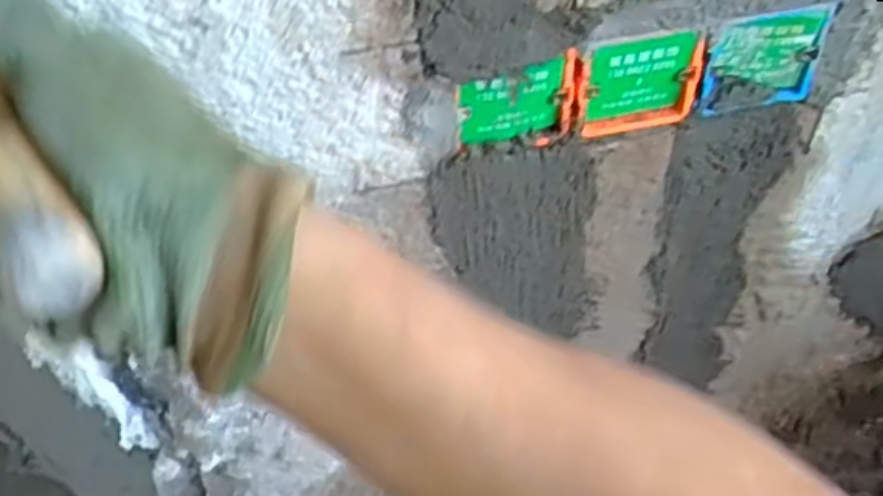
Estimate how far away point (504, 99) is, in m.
0.59
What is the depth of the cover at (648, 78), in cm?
60.0
